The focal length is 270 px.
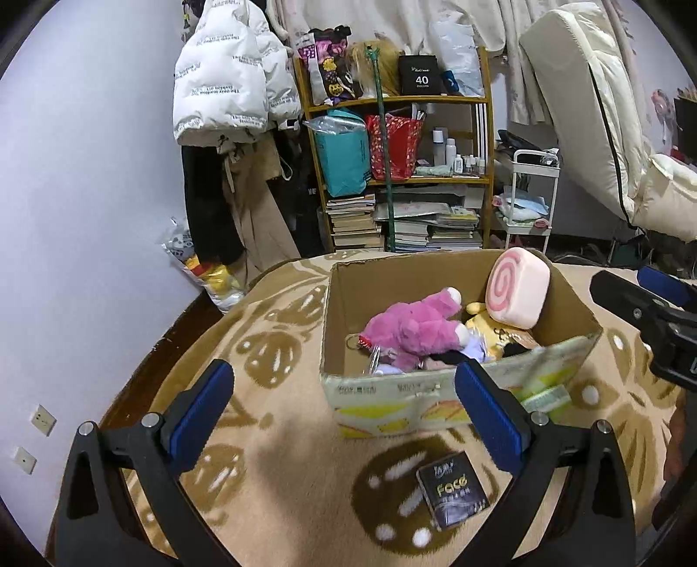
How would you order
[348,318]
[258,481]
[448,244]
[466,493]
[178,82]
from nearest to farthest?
[466,493] → [258,481] → [348,318] → [178,82] → [448,244]

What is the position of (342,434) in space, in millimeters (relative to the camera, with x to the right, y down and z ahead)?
(-2, 138, 220)

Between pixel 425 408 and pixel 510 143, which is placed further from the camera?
pixel 510 143

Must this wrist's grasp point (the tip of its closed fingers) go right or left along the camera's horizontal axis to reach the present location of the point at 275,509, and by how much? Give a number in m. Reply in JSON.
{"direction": "left", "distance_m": 0.063}

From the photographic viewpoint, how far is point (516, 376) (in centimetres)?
16.5

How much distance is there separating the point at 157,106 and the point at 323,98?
0.709m

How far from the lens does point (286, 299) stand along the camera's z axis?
1.487 feet

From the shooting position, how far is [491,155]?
0.807m

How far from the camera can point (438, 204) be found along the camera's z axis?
102.7 centimetres

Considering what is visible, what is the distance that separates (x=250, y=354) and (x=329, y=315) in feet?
0.628

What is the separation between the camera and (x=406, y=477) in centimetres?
19.1

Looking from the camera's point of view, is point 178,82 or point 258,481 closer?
point 258,481

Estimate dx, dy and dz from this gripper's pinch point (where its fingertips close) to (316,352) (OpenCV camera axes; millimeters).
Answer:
(-36, 52, 208)

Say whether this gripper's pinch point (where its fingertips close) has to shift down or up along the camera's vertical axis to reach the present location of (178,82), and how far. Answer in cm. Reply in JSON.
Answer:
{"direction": "up", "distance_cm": 60.1}

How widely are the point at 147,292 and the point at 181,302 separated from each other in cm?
19.8

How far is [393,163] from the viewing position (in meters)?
0.912

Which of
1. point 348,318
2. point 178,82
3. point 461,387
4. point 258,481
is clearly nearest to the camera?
point 461,387

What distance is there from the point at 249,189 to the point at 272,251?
0.276 metres

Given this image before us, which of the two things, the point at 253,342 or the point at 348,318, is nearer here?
the point at 348,318

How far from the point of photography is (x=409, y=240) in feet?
3.555

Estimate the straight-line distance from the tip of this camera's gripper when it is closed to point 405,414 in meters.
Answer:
0.104

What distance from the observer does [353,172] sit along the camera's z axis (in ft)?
3.033

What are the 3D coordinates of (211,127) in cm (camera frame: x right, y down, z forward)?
(-34.1, -40.2, 54.1)

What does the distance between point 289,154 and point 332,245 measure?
17.63 inches

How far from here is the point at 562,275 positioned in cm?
21.0

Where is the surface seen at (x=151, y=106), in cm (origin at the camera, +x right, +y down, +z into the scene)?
(-79.2, -72.8, 69.8)

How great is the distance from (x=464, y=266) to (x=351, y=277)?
126 mm
